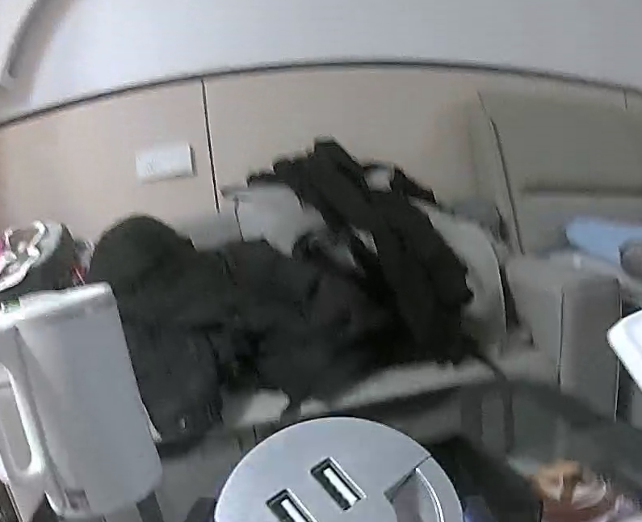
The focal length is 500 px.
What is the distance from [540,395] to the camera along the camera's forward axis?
595 mm

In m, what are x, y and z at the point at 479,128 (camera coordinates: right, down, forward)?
(0.517, -0.466, 1.578)

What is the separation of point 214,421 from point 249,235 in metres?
0.563

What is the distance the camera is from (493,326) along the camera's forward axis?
3.420 ft

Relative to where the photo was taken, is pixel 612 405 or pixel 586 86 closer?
pixel 612 405

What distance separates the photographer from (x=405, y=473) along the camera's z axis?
0.351 feet

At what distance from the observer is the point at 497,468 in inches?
12.07

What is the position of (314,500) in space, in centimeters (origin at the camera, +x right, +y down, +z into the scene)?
(-0.2, 5.4, 10.3)

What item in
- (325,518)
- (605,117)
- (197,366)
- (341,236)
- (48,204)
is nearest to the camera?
(325,518)

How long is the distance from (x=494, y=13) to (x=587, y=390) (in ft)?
4.761

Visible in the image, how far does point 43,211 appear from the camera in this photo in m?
1.397

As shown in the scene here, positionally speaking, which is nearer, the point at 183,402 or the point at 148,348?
the point at 183,402

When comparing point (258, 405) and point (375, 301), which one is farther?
point (375, 301)

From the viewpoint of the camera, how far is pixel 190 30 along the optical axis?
148.2 cm

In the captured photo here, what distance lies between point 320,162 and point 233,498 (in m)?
1.148

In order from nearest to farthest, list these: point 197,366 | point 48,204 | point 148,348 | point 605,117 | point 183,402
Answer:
point 183,402 → point 197,366 → point 148,348 → point 48,204 → point 605,117

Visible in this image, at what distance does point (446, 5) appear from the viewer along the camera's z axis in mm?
1640

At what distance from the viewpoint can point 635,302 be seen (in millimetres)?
1037

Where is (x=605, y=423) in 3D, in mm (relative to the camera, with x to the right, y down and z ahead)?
(331, 172, 485)

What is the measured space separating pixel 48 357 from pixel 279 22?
143.4 centimetres

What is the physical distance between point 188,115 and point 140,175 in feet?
0.773

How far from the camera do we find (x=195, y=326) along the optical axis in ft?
3.339

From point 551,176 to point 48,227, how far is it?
159.0 centimetres
